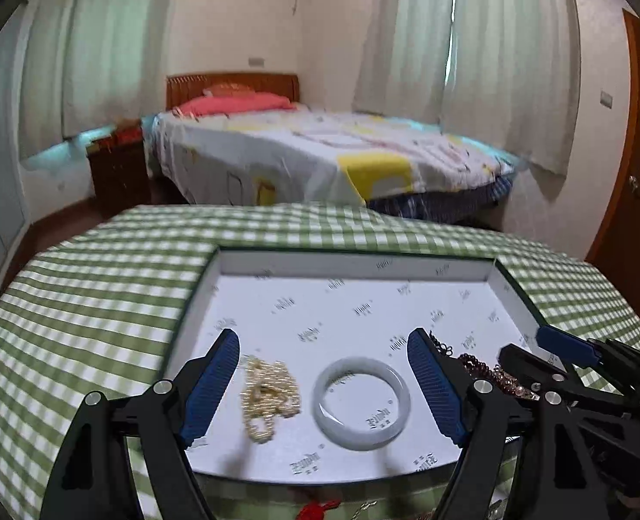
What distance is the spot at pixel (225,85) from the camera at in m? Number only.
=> 1.72
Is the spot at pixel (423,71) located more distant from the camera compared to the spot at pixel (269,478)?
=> Yes.
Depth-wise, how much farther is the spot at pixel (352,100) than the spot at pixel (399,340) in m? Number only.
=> 1.78
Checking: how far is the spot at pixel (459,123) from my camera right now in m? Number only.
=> 1.38
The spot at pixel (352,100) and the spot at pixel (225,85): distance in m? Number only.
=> 1.07
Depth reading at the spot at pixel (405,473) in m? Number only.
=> 0.12
